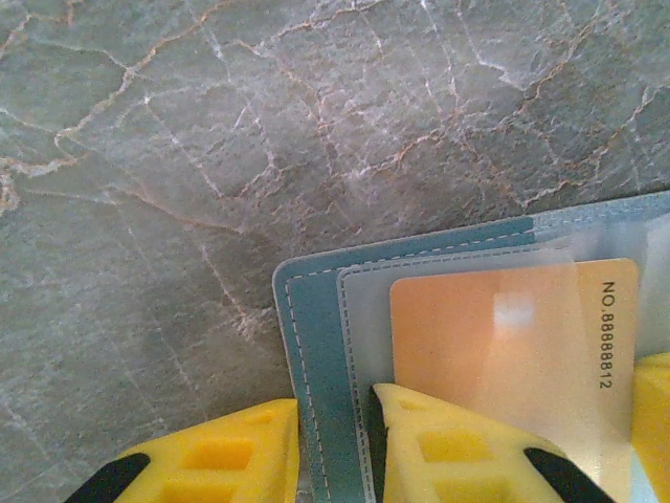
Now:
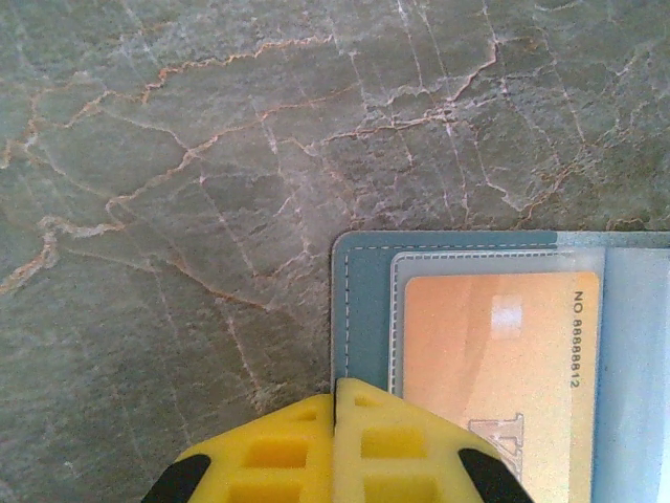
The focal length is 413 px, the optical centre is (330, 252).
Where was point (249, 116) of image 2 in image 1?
[186, 21]
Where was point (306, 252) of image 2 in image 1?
[272, 166]
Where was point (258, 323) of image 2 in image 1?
[231, 247]
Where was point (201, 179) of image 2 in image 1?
[146, 100]
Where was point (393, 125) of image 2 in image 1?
[353, 6]
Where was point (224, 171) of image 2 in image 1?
[169, 87]
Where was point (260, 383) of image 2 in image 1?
[244, 309]
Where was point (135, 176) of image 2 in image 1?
[77, 105]
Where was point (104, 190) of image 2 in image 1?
[48, 124]
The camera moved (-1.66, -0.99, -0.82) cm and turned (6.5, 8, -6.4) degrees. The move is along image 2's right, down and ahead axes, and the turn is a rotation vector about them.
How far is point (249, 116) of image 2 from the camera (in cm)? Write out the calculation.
Same point in image 1: (186, 21)
Lens distortion: small
Without the rotation = (186, 21) rotated by (-6.5, -8, 6.4) degrees = (153, 51)
Parallax in x = 153 - 249 = -96 px
Pixels from centre = 153 - 330 = -177 px
Depth = (focal length × move right - pixels from centre × move ahead) / parallax = (413 × (-1.66) - (-177) × (-0.82)) / (-96) = (-685.58 - 145.14) / (-96) = -830.72 / (-96) = 8.7 cm
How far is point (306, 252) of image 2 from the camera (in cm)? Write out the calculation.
Same point in image 1: (272, 166)
Lens distortion: small
Without the rotation = (272, 166) rotated by (-6.5, -8, 6.4) degrees = (221, 203)
Parallax in x = 221 - 306 = -85 px
Pixels from centre = 221 - 330 = -109 px
Depth = (focal length × move right - pixels from centre × move ahead) / parallax = (413 × (-1.66) - (-109) × (-0.82)) / (-85) = (-685.58 - 89.38) / (-85) = -774.96 / (-85) = 9.1 cm
